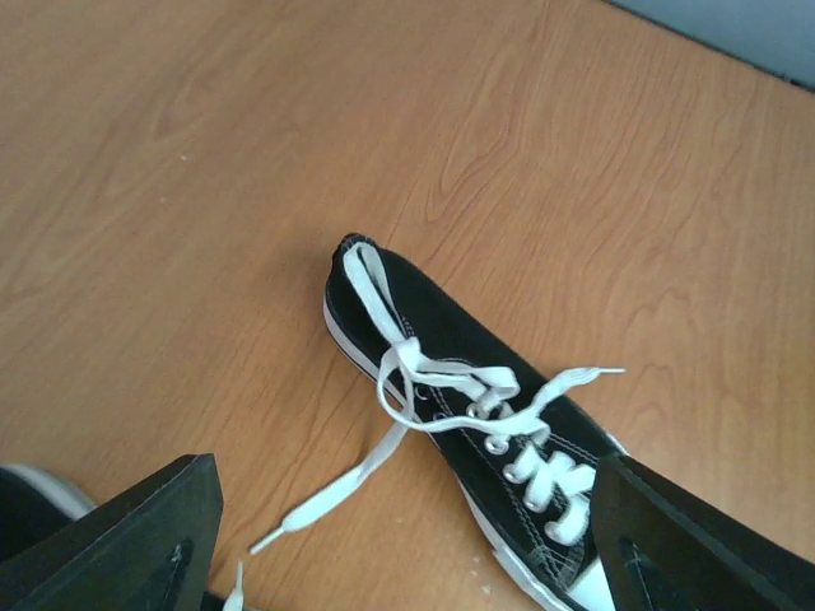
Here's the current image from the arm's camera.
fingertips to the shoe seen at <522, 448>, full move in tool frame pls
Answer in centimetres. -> It's 5.5 centimeters right, 8.8 centimeters down and 11.4 centimeters forward in the gripper's frame.
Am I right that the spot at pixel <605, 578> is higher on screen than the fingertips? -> No.
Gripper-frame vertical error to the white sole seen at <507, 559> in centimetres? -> Target offset 14.3 centimeters down.
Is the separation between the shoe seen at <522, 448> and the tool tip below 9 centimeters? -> no
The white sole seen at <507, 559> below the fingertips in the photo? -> Yes.
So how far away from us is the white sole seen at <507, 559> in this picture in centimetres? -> Looks like 24.3 centimeters.
